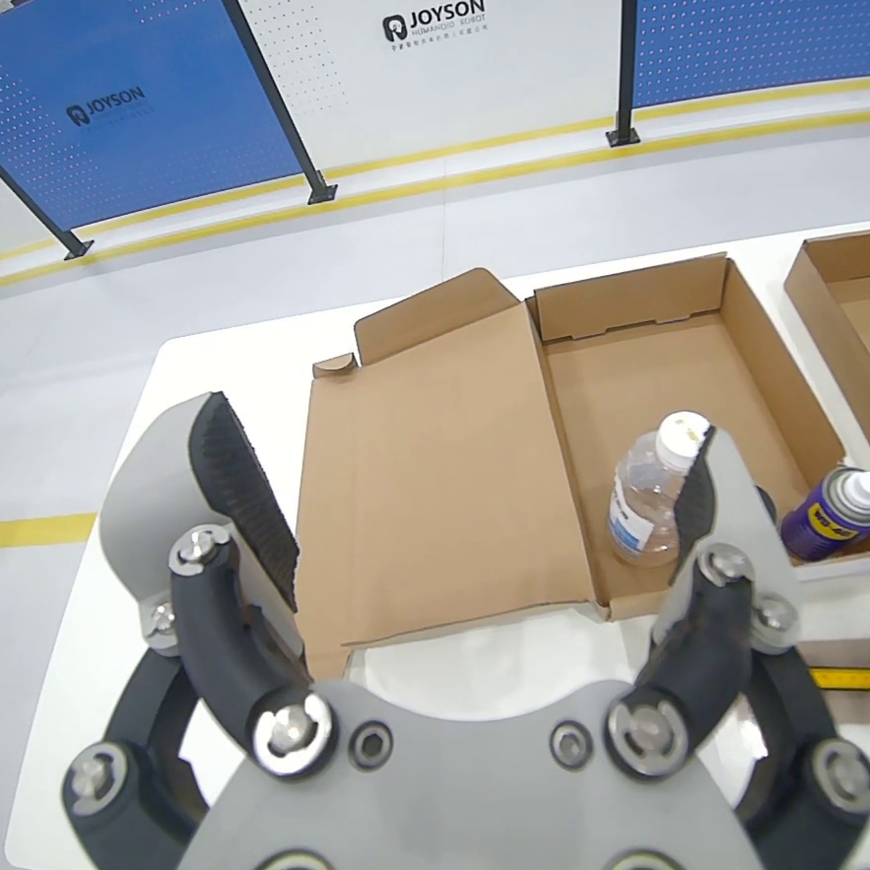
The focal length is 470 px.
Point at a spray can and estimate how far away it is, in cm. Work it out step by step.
Position in the image: (837, 511)
Opposite edges: (814, 487), (857, 541)
Size in the image = √((857 - 814)² + (541 - 487)²) = 69 px
Physical size ≈ 4.5 cm
Depth = focal length · physical size / size in the image = 470 · 4.5 / 69 = 30.7 cm
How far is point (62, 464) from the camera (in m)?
1.614
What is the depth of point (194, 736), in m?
0.389
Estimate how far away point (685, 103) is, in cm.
215.6
